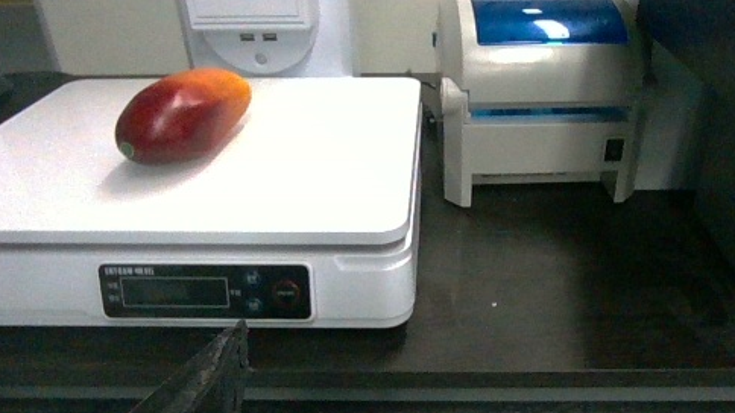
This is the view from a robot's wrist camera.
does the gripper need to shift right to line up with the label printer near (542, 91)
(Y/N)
Y.
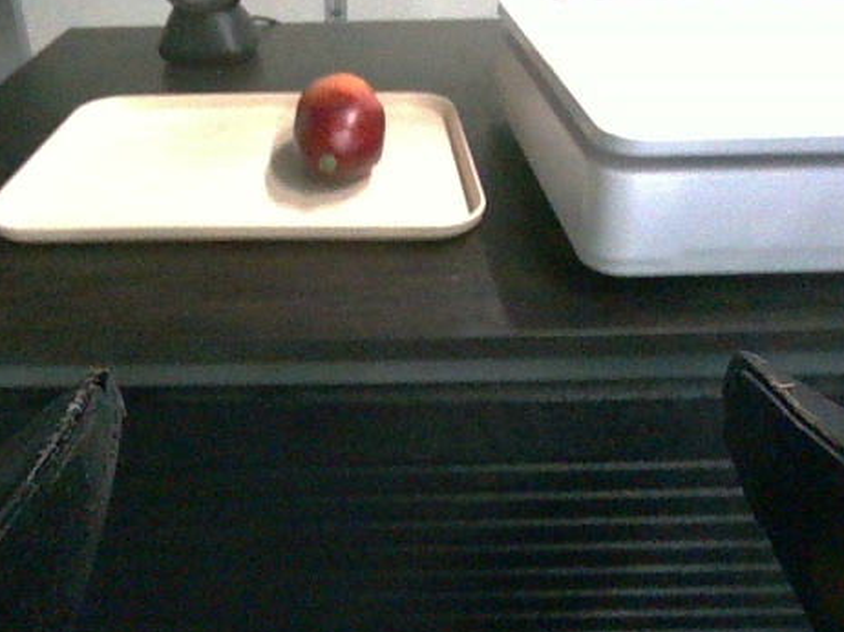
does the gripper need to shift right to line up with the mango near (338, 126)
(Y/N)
N.
